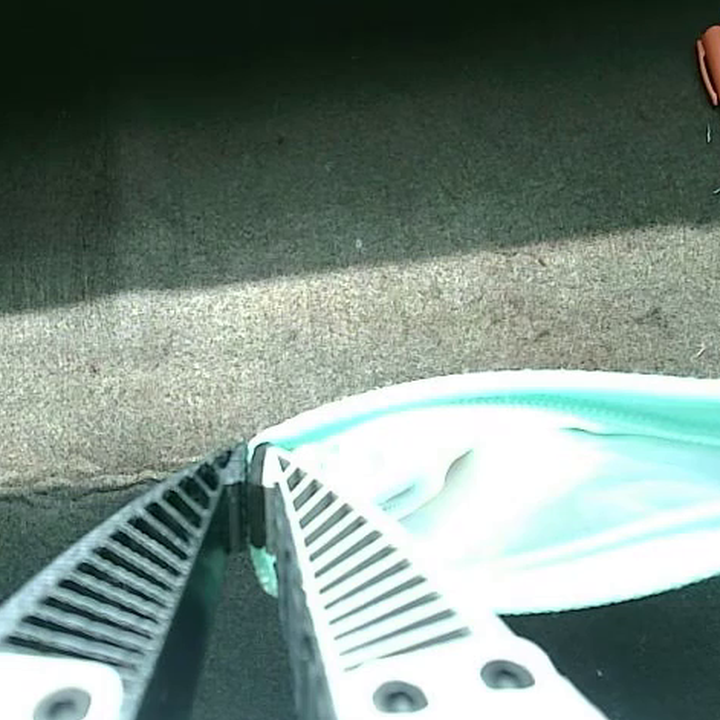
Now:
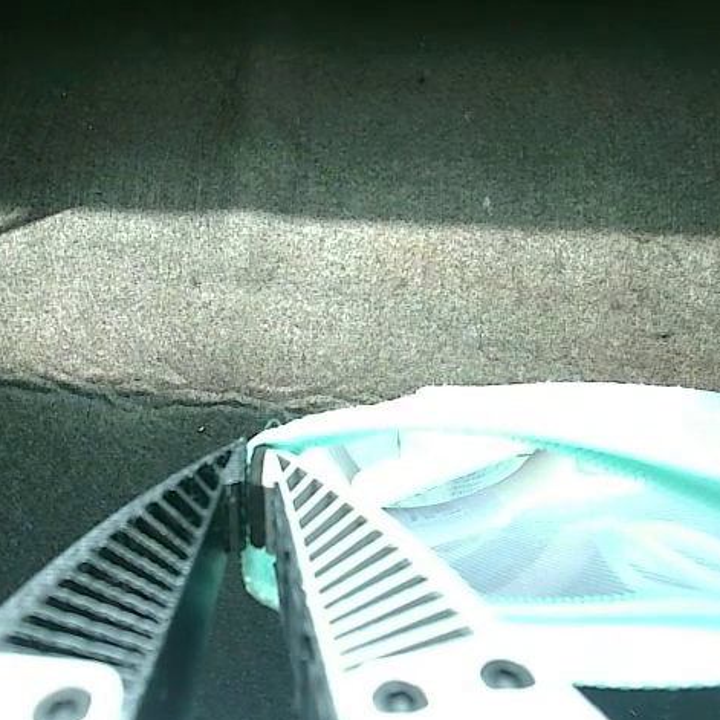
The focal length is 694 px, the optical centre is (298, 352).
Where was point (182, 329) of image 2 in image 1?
[89, 418]
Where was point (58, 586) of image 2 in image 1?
on the gripper
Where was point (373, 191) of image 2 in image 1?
[251, 252]
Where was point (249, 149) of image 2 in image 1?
[126, 232]
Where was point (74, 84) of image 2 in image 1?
out of view
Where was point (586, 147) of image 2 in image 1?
[441, 177]
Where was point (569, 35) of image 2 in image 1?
[405, 78]
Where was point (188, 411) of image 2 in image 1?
[106, 498]
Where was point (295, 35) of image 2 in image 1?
[153, 121]
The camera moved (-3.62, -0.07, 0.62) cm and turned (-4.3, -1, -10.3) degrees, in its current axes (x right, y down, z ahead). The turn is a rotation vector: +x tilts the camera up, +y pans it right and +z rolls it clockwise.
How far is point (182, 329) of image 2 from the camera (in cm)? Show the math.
Match in image 1: (89, 418)
Lens distortion: small
With the camera's turn undone = (89, 418) rotated by (4.3, 1, 10.3) degrees = (99, 329)
Shift in x = 99 − 182 = -83 px
Pixels from centre = 99 − 298 = -199 px
Depth = (focal length × move right − pixels from centre × move ahead) ÷ shift = (694 × (-3.62) − (-199) × 0.62) ÷ (-83) = (-2512.28 − (-123.38)) ÷ (-83) = -2388.9 ÷ (-83) = 28.8 cm
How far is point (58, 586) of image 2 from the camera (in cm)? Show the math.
Match in image 1: it moves with the camera, so can't triangulate
Depth ≈ 9.1 cm
